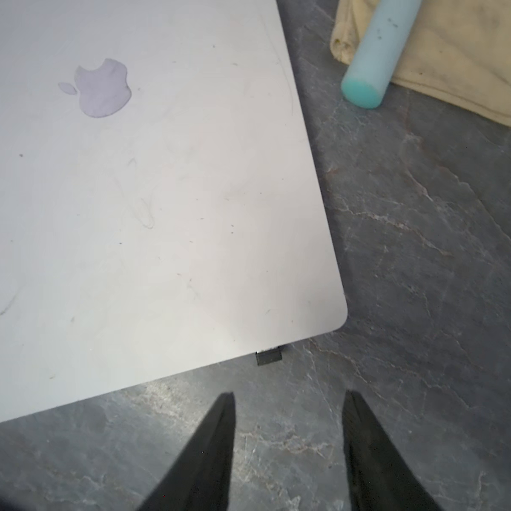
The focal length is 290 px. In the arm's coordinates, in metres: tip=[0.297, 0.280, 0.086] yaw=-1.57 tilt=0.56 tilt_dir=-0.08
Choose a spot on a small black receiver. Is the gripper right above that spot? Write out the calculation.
Small black receiver: pixel (270, 356)
Where the gripper would land: (281, 354)
Error right in the image ~ -0.006 m
Error up in the image ~ -0.001 m
Image right, in the arm's axes = (cos(yaw), sin(yaw)) = (cos(-1.57), sin(-1.57)) = (0.001, -1.000)
Image up, in the arm's axes = (-sin(yaw), cos(yaw)) = (1.000, 0.001)
Move = error right * image right + error up * image up = -0.006 * (0.001, -1.000) + (-0.001) * (1.000, 0.001) = (-0.001, 0.006) m
Target = tip + move = (0.297, 0.280) + (-0.001, 0.006) = (0.296, 0.286) m
Length of the move = sqrt((-0.001)**2 + 0.006**2) = 0.006 m
Lined up (within 0.02 m)? 0.006 < 0.02, so yes
